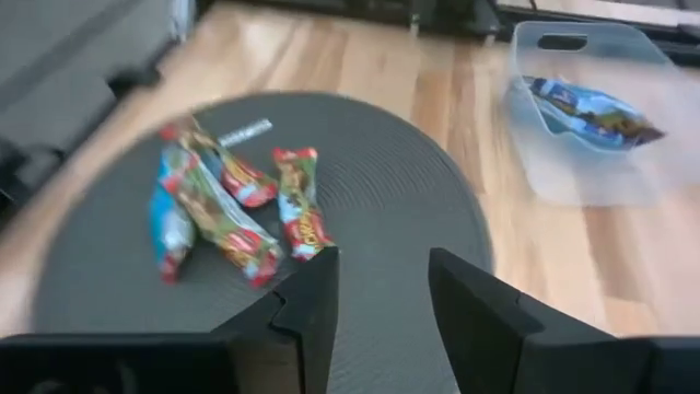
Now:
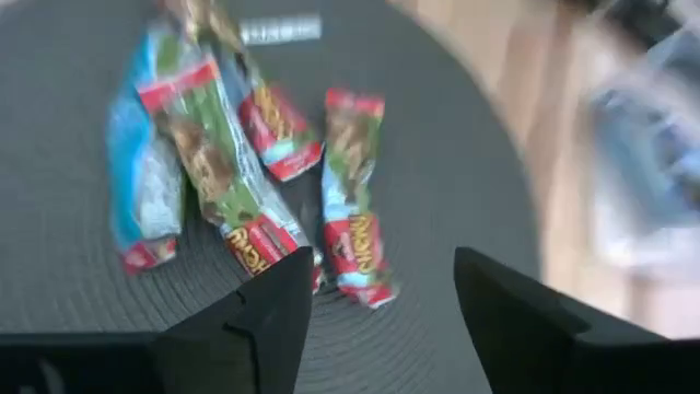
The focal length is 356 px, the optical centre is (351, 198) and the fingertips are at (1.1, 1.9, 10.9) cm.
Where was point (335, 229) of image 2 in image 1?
[287, 224]
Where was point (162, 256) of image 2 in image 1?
[181, 260]
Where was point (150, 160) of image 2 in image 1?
[170, 214]
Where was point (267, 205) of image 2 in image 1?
[243, 223]
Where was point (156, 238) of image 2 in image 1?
[176, 250]
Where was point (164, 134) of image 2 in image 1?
[179, 201]
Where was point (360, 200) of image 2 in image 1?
[303, 204]
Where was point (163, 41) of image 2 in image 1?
[172, 155]
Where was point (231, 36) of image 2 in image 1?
[208, 141]
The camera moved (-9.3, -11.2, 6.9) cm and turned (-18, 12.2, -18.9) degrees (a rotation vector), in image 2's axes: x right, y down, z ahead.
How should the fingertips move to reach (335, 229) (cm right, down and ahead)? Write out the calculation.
Same point in image 1: (287, 224)
Lens distortion: small
Without the rotation = (287, 224) rotated by (18, -12.2, 18.9) degrees = (215, 72)
Parallax in y = 72 - 229 = -157 px
Pixels from centre = 72 - 198 = -126 px
Depth = (focal length × move down - pixels from centre × move ahead) / parallax = (356 × (-11.2) - (-126) × 6.9) / (-157) = (-3987.2 - (-869.4)) / (-157) = -3117.8 / (-157) = 19.9 cm
Right of the camera = (x - centre x) × depth / focal length = (335 - 351) × 19.9 / 356 = -0.9 cm
Down from the camera = (y - centre y) × depth / focal length = (229 - 198) × 19.9 / 356 = 1.7 cm
Offset = (right, down, depth) - fingertips = (-0.9, 1.7, 19.9) - (1.1, 1.9, 10.9) = (-2.0, -0.2, 9.0) cm
If I closed now, would that point be between the fingertips? no
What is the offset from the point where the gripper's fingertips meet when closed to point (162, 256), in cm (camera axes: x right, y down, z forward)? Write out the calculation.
Same point in image 1: (181, 260)
Lens distortion: small
Without the rotation = (181, 260) rotated by (18, -12.2, 18.9) degrees = (78, 67)
Parallax in y = 67 - 256 = -189 px
Pixels from centre = 67 - 198 = -131 px
Depth = (focal length × move down - pixels from centre × move ahead) / parallax = (356 × (-11.2) - (-131) × 6.9) / (-189) = (-3987.2 - (-903.9)) / (-189) = -3083.3 / (-189) = 16.3 cm
Right of the camera = (x - centre x) × depth / focal length = (162 - 351) × 16.3 / 356 = -8.7 cm
Down from the camera = (y - centre y) × depth / focal length = (256 - 198) × 16.3 / 356 = 2.7 cm
Offset = (right, down, depth) - fingertips = (-8.7, 2.7, 16.3) - (1.1, 1.9, 10.9) = (-9.8, 0.8, 5.4) cm
If I closed now, would that point be between the fingertips? no
